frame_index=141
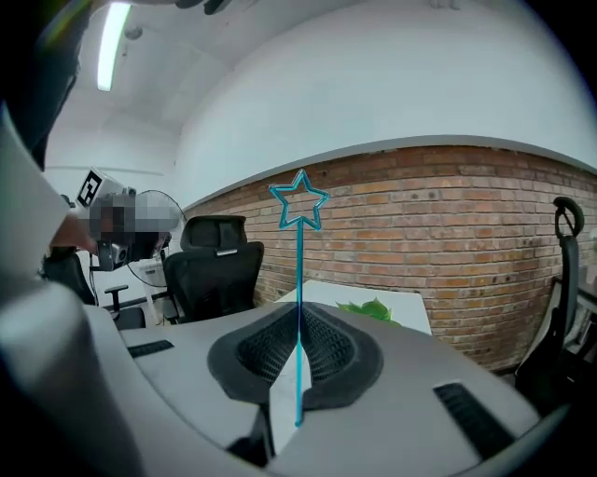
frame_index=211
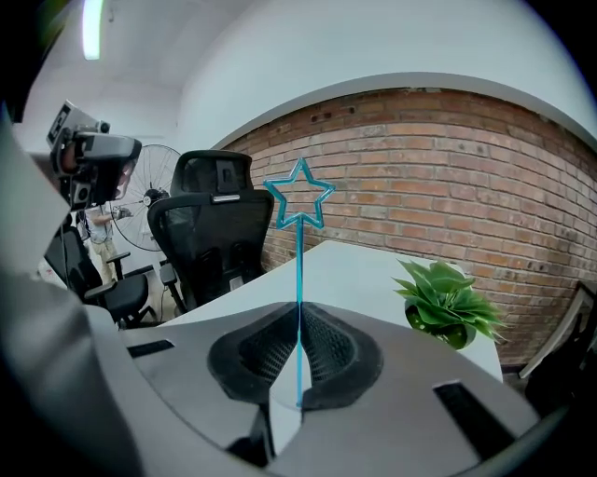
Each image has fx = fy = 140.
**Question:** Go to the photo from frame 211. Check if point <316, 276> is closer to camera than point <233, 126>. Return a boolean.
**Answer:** true

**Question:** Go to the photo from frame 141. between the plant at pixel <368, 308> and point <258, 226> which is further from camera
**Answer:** point <258, 226>

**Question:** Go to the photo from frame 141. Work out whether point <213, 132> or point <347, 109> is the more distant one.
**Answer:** point <213, 132>

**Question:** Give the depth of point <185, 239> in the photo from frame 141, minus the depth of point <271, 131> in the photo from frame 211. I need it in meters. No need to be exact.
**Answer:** -0.23

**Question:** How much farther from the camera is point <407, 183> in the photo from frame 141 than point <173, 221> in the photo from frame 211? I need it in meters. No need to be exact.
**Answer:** 0.17

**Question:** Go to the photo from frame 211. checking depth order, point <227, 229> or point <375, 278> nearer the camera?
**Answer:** point <375, 278>

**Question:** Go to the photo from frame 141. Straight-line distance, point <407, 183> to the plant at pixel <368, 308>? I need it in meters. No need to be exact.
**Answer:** 0.60

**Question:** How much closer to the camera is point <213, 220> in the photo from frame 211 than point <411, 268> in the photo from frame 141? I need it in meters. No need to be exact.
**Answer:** 0.09

